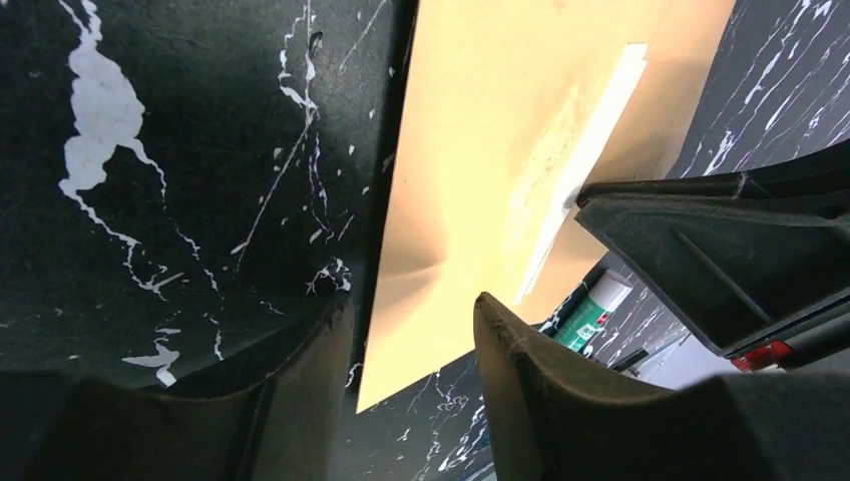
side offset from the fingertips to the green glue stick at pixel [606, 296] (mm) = right by 126
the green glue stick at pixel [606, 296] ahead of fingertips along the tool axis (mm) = 72
